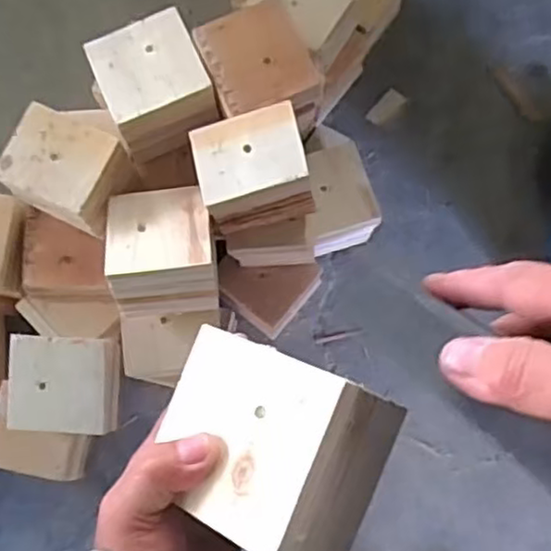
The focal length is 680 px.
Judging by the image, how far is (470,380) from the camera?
281 millimetres

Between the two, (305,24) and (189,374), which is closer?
(189,374)

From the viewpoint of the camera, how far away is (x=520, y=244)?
33.66 inches

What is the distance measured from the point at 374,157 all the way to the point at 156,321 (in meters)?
0.351

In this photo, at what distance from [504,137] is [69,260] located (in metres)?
0.526

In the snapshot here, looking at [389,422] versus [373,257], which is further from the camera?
[373,257]

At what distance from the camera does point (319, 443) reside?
1.013 ft

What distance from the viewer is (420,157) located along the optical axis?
0.831 m

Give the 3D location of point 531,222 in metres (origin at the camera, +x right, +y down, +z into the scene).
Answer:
(0.305, -0.061, 0.849)

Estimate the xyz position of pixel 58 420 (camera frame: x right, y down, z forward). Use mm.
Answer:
(-204, 136, 622)

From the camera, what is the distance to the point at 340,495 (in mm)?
337

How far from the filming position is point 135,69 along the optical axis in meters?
0.629

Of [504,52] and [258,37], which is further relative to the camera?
[504,52]

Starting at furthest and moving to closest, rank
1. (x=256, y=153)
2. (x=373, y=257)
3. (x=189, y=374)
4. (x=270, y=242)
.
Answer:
(x=373, y=257) > (x=270, y=242) > (x=256, y=153) > (x=189, y=374)

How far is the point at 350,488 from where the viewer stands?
0.343 metres

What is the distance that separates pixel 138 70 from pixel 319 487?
17.64 inches

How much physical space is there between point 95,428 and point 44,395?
0.059m

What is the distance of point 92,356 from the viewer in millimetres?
649

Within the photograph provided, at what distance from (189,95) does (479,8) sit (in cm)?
43.1

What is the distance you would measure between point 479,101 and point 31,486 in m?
0.709

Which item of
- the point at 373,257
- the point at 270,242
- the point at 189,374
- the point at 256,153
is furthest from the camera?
the point at 373,257

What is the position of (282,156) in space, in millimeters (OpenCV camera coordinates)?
(5, -99, 585)

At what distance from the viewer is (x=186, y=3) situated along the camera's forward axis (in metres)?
0.877
